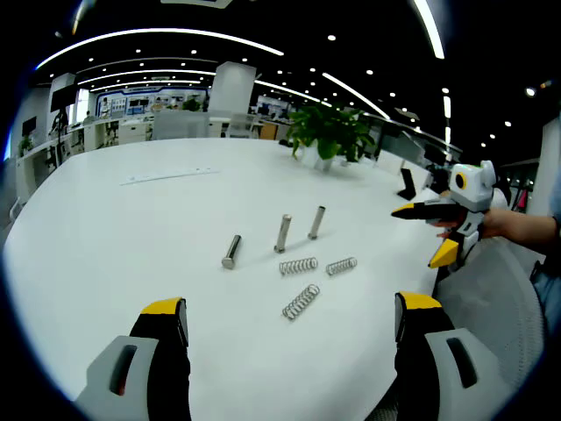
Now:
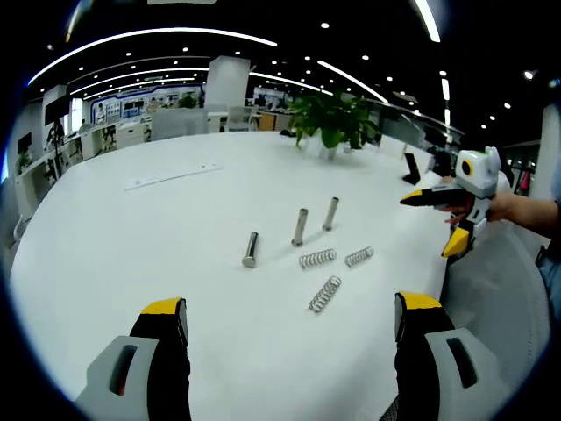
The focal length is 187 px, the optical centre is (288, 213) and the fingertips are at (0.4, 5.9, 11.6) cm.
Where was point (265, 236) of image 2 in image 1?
[247, 239]
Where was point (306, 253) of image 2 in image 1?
[287, 259]
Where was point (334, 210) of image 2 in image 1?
[320, 219]
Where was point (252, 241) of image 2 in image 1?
[233, 244]
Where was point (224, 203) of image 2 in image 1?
[214, 206]
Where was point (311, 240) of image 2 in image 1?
[294, 248]
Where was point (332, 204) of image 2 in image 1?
[318, 213]
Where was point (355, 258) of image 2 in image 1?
[337, 267]
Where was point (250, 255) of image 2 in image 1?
[229, 257]
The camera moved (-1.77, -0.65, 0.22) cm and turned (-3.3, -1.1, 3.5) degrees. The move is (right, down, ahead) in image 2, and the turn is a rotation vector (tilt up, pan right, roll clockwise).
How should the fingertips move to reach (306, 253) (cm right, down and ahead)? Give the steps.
Same point in image 1: (287, 259)
Lens distortion: small
Corrected for the turn = (287, 259) rotated by (3.3, 1.1, -3.5) degrees = (293, 248)
Disparity in x = 293 − 306 = -13 px
Pixels from centre = 293 − 288 = 5 px
Depth = (focal length × move right − pixels from centre × move ahead) / disparity = (187 × (-1.77) − 5 × 0.22) / (-13) = (-330.99 − 1.1) / (-13) = -332.09 / (-13) = 25.5 cm
Right of the camera = (x − centre x) × depth / focal length = (306 − 288) × 25.5 / 187 = 2.5 cm
Down from the camera = (y − centre y) × depth / focal length = (253 − 213) × 25.5 / 187 = 5.5 cm
From the fingertips = (right, down, depth) − fingertips = (2.5, 5.5, 25.5) − (0.4, 5.9, 11.6) = (2.1, -0.4, 13.9) cm
Would closing now pinch that exact spot? no
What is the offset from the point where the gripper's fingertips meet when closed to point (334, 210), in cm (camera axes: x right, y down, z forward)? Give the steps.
Same point in image 1: (320, 219)
Lens distortion: too large to triangulate
Depth ≈ 29.9 cm
Right of the camera ≈ 7.5 cm
Down from the camera ≈ -0.4 cm
From the fingertips = (right, down, depth) − fingertips = (7.5, -0.4, 29.9) − (0.4, 5.9, 11.6) = (7.1, -6.3, 18.3) cm
Would closing now pinch that exact spot? no
